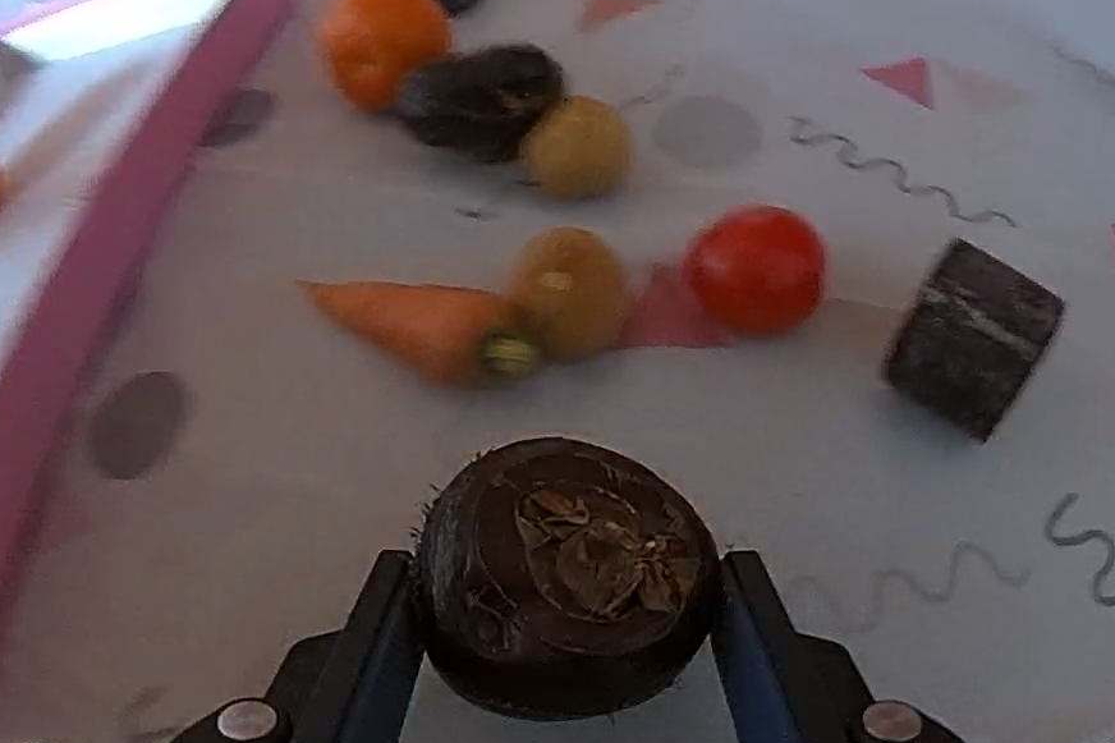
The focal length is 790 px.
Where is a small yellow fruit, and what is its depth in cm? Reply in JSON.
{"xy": [579, 151], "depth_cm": 19.1}
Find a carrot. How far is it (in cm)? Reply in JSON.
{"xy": [458, 336], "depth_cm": 15.8}
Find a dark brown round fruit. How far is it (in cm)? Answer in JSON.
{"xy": [565, 578], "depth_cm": 10.4}
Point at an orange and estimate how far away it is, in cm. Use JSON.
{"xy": [380, 31], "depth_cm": 21.2}
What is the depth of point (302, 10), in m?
0.283
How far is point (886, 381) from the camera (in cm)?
15.3
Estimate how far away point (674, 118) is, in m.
0.221
